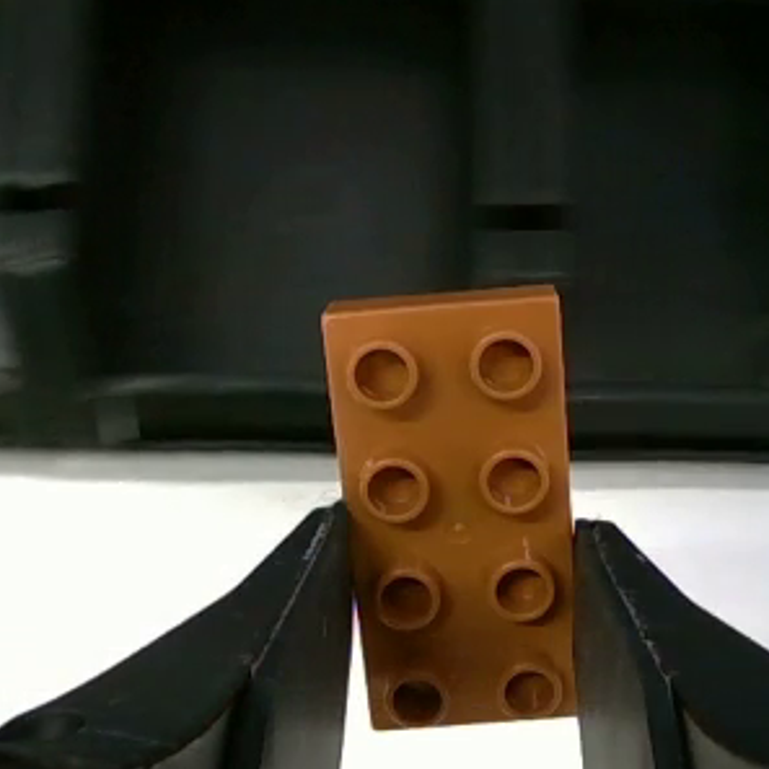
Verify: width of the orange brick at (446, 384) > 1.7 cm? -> yes
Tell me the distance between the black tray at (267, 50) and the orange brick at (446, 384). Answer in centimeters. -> 24.1 cm
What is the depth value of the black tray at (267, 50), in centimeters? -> 33.5 cm
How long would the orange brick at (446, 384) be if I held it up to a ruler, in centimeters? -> 5.9 cm
